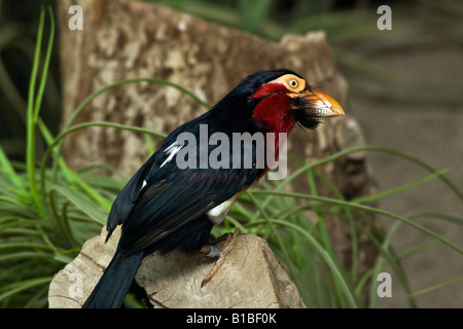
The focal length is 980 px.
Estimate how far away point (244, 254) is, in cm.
70.8
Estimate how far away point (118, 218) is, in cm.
68.0
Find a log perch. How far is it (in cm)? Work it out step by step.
Position in the image: (184, 279)
Endpoints: (55, 277), (293, 283)
Apparent span = sqrt((293 - 55)^2 + (283 - 277)^2) = 238 px
Physical span ≈ 17.0 cm
Depth = focal length * physical span / apparent span = 980 * 17.0 / 238 = 70.0 cm
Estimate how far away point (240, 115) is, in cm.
71.0
